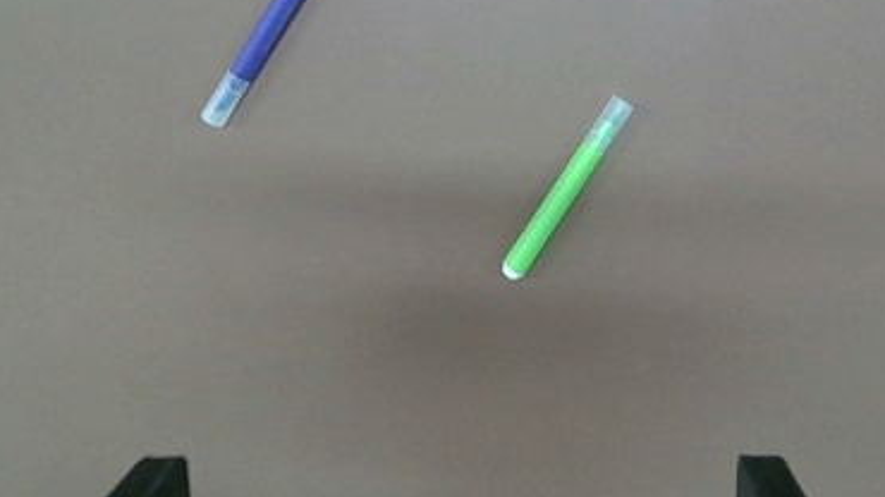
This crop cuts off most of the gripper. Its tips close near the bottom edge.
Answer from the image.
Q: From the wrist camera, does the green pen @ [570, 189] show up left or right of the gripper? Return JSON.
A: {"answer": "right"}
Q: sideways offset the purple pen @ [266, 34] vs gripper
I need it in centimeters. Return JSON. Positive means right.
A: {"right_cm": -14.7}
Q: Find how much the purple pen @ [266, 34] is above or below the end effector axis, per the wrist camera. I need it in centimeters. Return JSON. Count down as positive.
A: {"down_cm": -8.3}
Q: I'd like the distance from the camera to the green pen @ [570, 189]. I need it in centimeters. Return JSON.
A: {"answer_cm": 56.7}
